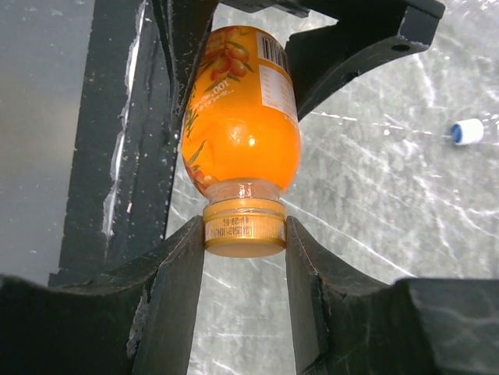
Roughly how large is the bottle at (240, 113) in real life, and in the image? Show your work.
Real span ≈ 12.3 cm
Endpoints: (240, 26), (240, 256)
Apparent span = 256 - 26 = 230 px
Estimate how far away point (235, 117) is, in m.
0.14
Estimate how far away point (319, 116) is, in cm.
38.2
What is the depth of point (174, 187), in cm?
36.8
